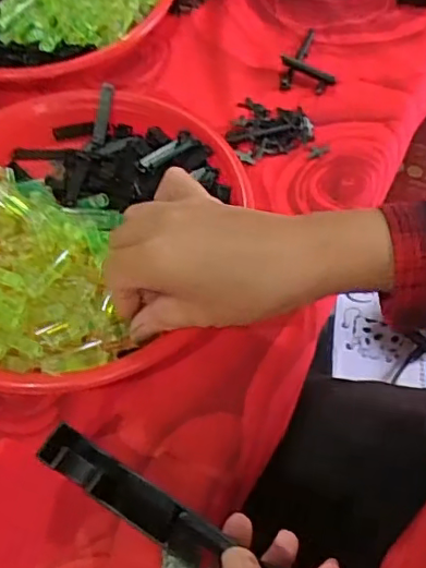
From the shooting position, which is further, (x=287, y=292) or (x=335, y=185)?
(x=335, y=185)

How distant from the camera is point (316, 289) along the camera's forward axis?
0.349 meters

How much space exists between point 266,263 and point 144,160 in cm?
17.5

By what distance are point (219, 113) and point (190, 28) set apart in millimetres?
107

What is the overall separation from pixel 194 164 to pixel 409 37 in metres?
0.250

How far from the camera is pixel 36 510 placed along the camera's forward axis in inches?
14.72

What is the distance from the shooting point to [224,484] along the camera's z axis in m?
0.379

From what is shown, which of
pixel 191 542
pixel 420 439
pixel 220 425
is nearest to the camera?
pixel 191 542

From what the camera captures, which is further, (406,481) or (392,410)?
(392,410)

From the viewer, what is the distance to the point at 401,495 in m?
0.418

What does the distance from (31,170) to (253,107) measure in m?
0.188

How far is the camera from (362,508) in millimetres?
414

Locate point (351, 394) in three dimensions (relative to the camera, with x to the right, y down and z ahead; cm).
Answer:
(10.8, 8.6, 49.4)

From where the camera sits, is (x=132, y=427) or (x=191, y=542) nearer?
(x=191, y=542)

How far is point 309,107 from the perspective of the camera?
1.757 ft

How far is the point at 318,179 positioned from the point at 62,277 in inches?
8.08

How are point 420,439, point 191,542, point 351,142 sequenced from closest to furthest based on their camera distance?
point 191,542 < point 420,439 < point 351,142

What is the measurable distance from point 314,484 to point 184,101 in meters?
0.329

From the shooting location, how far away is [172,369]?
16.36 inches

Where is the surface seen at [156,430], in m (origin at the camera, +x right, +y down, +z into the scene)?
(-0.035, 0.091, 0.397)

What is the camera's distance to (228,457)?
0.389 metres

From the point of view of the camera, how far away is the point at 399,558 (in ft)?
1.227

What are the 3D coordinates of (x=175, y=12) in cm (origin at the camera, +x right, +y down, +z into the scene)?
(-3.5, -25.5, 61.9)
